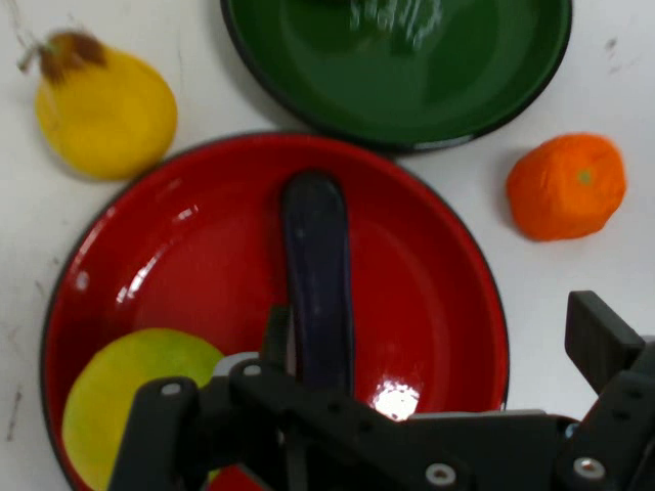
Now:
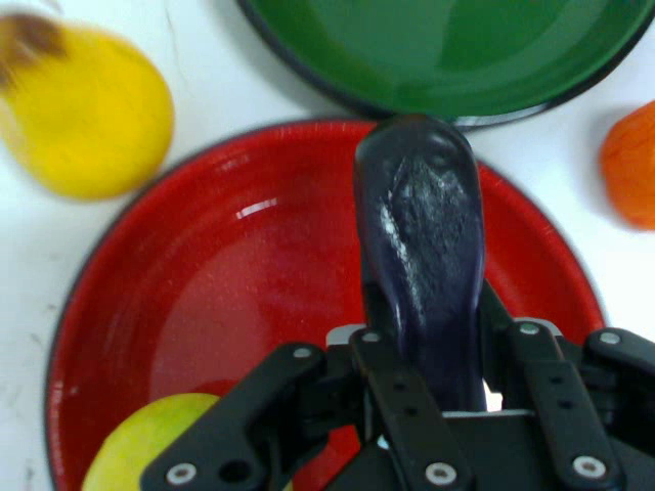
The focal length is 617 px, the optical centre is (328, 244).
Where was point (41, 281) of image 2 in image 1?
[54, 241]
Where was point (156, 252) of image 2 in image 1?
[151, 223]
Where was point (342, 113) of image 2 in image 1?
[307, 129]
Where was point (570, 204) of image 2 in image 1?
[479, 218]
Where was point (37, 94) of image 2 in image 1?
[78, 89]
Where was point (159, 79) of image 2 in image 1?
[168, 90]
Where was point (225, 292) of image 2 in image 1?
[202, 262]
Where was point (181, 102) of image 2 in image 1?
[182, 112]
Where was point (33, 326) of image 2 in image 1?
[39, 275]
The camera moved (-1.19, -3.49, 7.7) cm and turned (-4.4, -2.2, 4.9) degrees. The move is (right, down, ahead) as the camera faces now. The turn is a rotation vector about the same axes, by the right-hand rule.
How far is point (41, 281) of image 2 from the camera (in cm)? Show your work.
Match in image 1: (54, 241)
Lens distortion: small
Without the rotation = (54, 241) rotated by (4.4, 2.2, -4.9) degrees = (80, 216)
Shift in y = 216 - 281 = -65 px
Pixels from centre = 216 - 244 = -28 px
Depth = (focal length * move down - pixels from centre * move ahead) / shift = (617 * (-3.49) - (-28) * 7.7) / (-65) = (-2153.33 - (-215.6)) / (-65) = -1937.73 / (-65) = 29.8 cm
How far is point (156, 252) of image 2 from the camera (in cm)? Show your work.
Match in image 1: (151, 223)
Lens distortion: small
Without the rotation = (151, 223) rotated by (4.4, 2.2, -4.9) degrees = (172, 190)
Shift in y = 190 - 252 = -62 px
Pixels from centre = 190 - 244 = -54 px
Depth = (focal length * move down - pixels from centre * move ahead) / shift = (617 * (-3.49) - (-54) * 7.7) / (-62) = (-2153.33 - (-415.8)) / (-62) = -1737.53 / (-62) = 28.0 cm
